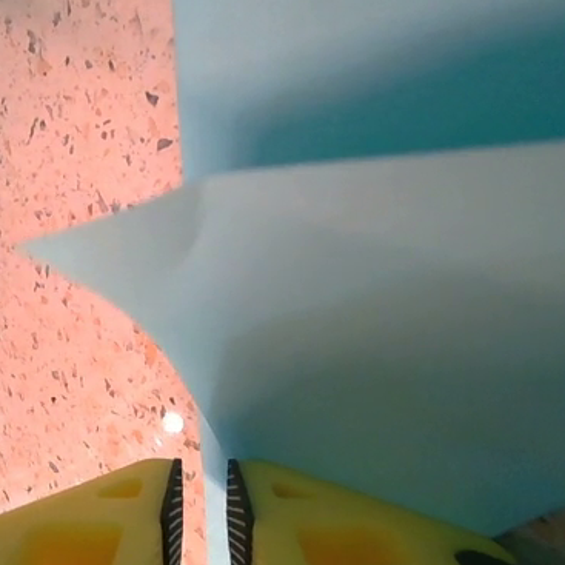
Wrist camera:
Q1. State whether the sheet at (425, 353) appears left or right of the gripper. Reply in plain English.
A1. To center on the sheet at (425, 353), the arm must translate right.

